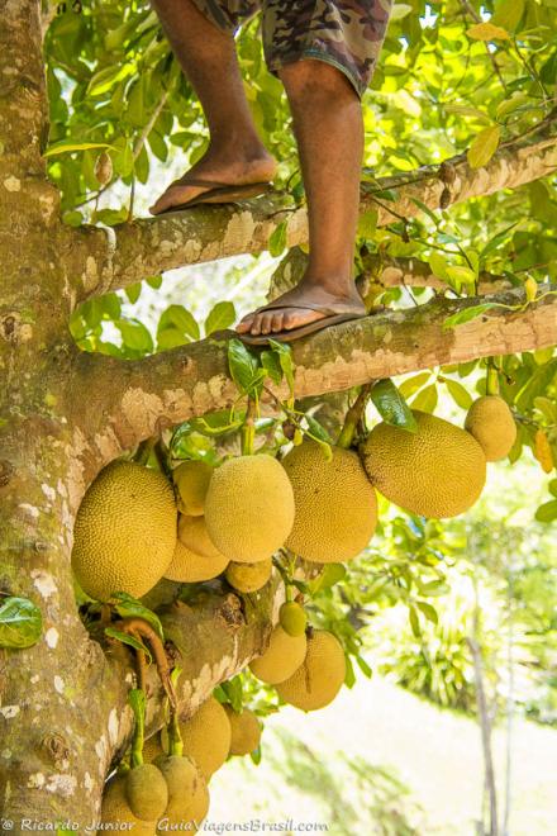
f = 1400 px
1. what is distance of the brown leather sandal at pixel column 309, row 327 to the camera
About 2.71 metres.
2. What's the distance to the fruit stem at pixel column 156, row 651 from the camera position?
Around 2.61 metres.
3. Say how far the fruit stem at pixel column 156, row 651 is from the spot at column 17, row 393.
Around 0.54 metres.
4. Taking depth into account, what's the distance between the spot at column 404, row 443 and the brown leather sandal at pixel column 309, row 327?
It comes to 0.33 metres.
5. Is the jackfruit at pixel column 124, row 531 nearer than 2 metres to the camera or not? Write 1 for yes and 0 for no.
0
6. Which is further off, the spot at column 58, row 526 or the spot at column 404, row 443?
The spot at column 404, row 443 is the more distant one.
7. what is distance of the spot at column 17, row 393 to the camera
2.57 metres or so.
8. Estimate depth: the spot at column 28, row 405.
About 2.55 metres from the camera.
